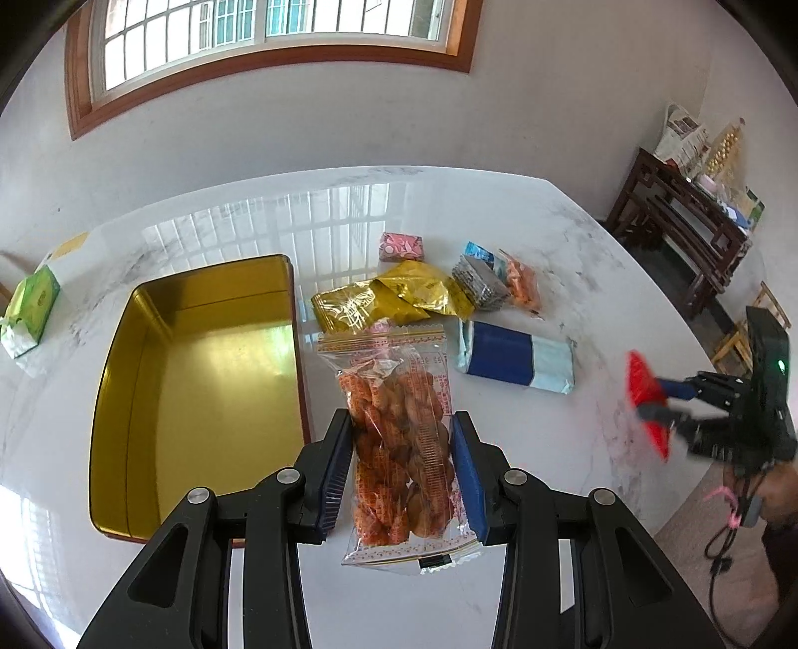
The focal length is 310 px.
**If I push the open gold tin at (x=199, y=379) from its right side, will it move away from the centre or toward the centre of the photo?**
Away from the centre

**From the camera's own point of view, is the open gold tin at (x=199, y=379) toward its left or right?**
Left

